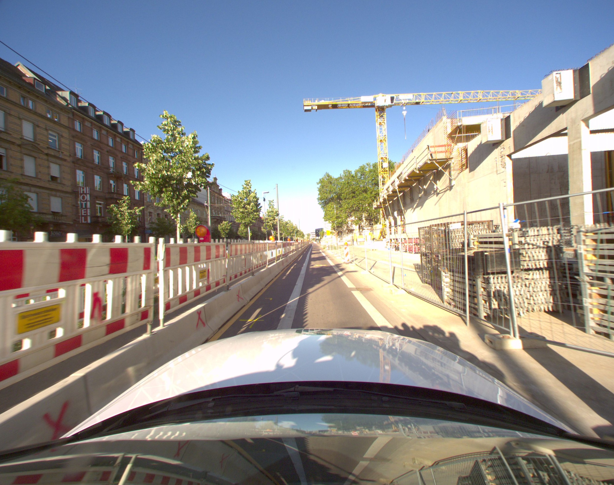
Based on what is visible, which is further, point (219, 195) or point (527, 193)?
point (219, 195)

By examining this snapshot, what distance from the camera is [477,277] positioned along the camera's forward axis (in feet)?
14.0

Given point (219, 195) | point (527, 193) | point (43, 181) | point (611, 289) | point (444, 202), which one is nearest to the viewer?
point (611, 289)

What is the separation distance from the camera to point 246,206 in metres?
17.3

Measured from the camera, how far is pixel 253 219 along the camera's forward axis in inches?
750

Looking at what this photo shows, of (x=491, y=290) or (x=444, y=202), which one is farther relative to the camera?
(x=444, y=202)

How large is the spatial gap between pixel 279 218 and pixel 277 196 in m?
3.21

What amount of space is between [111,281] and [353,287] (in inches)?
259

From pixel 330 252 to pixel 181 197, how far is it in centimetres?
2478

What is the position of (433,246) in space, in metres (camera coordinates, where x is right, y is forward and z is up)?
(3.69, 6.92, -0.16)

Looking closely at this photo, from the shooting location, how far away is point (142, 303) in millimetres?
2548

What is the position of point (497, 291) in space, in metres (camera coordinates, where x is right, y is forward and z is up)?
(3.26, 4.03, -0.87)

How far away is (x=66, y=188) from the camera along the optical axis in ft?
91.5

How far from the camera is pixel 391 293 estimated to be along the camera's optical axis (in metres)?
6.70

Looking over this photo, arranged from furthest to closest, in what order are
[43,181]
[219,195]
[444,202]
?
[219,195] > [43,181] > [444,202]

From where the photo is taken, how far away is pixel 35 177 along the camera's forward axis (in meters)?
25.1

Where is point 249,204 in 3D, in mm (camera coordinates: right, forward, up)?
(-5033, 18770, 2981)

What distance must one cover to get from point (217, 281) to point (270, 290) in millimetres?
3125

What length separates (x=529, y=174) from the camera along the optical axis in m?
15.5

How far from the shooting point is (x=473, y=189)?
15.2 metres

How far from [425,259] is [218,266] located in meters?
6.35

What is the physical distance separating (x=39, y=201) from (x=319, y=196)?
5578 cm

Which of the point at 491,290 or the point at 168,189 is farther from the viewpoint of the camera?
the point at 168,189
